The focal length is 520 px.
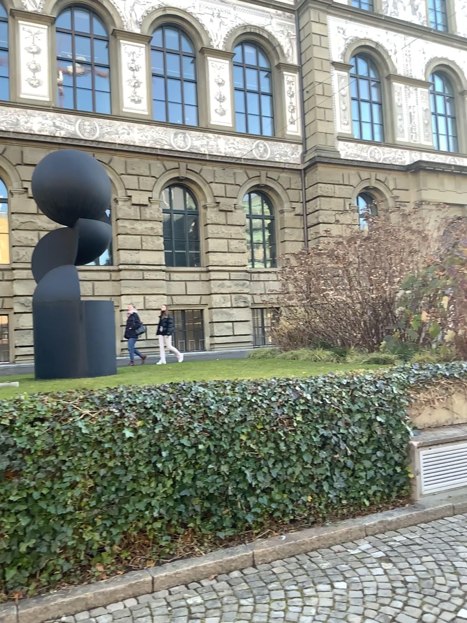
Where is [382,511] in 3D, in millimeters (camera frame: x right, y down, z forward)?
(1263, 1743, 4367)

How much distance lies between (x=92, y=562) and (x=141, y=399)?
3.69ft

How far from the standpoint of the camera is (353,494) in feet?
14.4

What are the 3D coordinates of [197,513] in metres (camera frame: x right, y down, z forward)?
(-0.26, 1.53, 3.80)

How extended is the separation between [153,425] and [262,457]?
0.94 m

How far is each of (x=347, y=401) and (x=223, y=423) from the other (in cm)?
122

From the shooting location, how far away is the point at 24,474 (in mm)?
3332

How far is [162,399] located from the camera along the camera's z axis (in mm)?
3945

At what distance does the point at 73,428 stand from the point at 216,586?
1391 millimetres

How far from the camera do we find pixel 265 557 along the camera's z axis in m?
3.63

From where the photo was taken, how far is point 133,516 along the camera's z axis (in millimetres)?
3590

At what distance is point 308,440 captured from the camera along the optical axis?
4.30 m

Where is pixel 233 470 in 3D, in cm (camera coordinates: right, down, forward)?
(1, 126, 395)

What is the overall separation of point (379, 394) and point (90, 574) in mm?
2782

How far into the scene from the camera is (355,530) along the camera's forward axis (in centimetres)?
404

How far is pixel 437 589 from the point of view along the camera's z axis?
319 cm

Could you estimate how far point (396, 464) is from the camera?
4.62m
